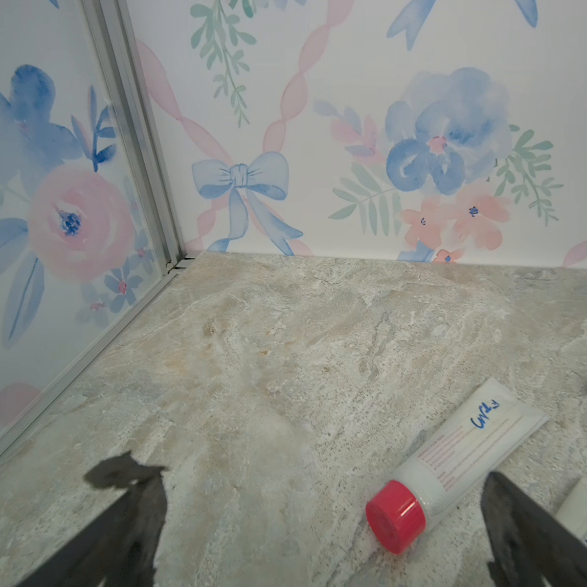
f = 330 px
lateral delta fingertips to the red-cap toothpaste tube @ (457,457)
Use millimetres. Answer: right by 78
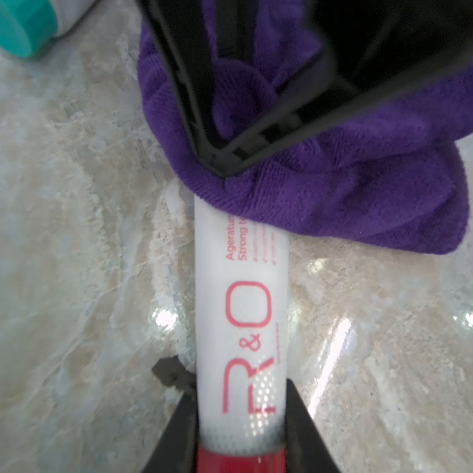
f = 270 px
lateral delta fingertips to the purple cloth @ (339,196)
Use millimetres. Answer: right by 37
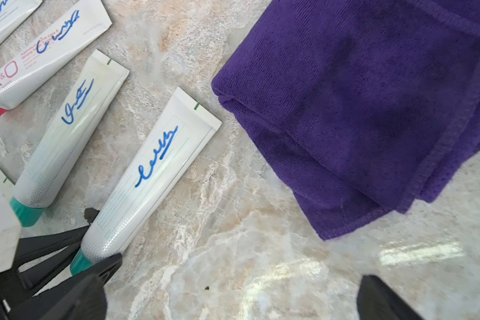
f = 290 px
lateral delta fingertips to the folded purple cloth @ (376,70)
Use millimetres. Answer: right by 84
